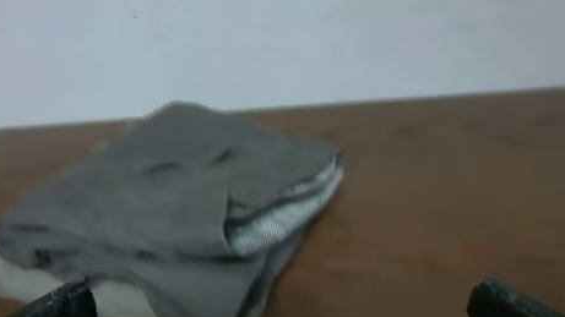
the white wall located at (281, 14) distance from viewpoint: 57.6 centimeters
distance camera to the surface at (207, 80): 62.8 centimeters
the surface at (336, 289) ↔ the grey shorts located at (170, 205) distance: 15.8 centimeters
the grey shorts located at (170, 205) camera range: 28.5 centimeters
distance camera to the surface at (352, 10): 57.3 centimeters
the surface at (473, 201) distance from viewpoint: 41.9 centimeters
the surface at (546, 142) depth from viewpoint: 50.2 centimeters
distance from camera to the surface at (336, 289): 33.9 centimeters
